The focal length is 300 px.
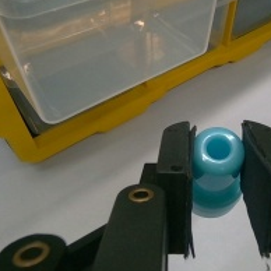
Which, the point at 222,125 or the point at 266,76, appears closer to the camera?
the point at 222,125

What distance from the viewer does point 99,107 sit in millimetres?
303

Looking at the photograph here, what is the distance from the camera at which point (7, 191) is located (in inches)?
10.97

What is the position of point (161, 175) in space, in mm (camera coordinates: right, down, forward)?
(7, 10, 76)

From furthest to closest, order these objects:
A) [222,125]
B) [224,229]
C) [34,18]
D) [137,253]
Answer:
[222,125] → [224,229] → [34,18] → [137,253]

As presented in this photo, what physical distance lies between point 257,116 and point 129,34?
0.214 meters

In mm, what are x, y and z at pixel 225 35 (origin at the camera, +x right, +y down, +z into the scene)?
(106, -118, 344)

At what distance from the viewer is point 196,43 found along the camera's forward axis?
186 millimetres

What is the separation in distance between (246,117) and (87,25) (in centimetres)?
22.8

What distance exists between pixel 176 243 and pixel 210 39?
30.4 centimetres

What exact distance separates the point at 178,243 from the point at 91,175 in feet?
0.689

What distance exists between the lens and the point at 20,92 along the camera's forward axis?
0.250 metres

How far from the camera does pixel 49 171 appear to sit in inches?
11.38

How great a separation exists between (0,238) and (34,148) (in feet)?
0.238

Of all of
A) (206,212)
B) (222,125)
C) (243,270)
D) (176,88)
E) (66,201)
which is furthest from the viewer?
(176,88)

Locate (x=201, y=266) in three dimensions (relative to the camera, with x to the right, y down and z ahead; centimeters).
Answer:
(5.1, 9.9, 22.6)

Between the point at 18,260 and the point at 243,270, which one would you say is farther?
the point at 243,270

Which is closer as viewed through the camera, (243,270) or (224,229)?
(243,270)

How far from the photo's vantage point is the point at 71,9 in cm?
12.9

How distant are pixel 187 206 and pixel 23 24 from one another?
0.096 meters

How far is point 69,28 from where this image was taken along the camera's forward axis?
0.444 ft

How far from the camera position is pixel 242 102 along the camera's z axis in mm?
329

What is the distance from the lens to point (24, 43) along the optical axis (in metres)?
0.131
